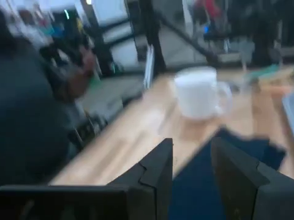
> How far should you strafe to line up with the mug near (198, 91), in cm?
3.6 cm right.
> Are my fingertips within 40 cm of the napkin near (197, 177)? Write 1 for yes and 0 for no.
1
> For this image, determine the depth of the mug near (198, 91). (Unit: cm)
Approx. 36.8 cm.
